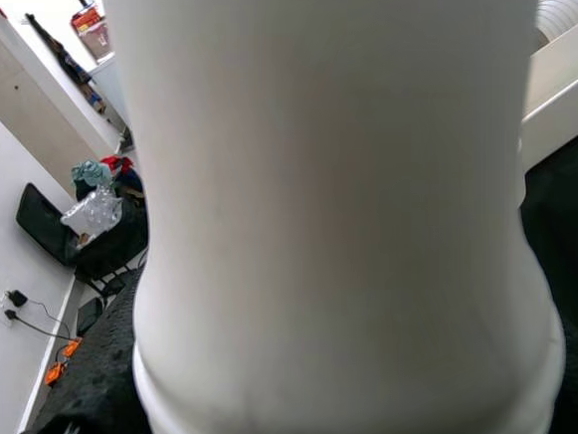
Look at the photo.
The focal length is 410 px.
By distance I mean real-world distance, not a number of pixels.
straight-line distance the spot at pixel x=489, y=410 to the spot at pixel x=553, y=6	351 millimetres
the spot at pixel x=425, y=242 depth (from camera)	63 millimetres
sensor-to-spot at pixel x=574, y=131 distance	220 millimetres
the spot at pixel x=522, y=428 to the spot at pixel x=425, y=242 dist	32 millimetres
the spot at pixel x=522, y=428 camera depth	62 millimetres
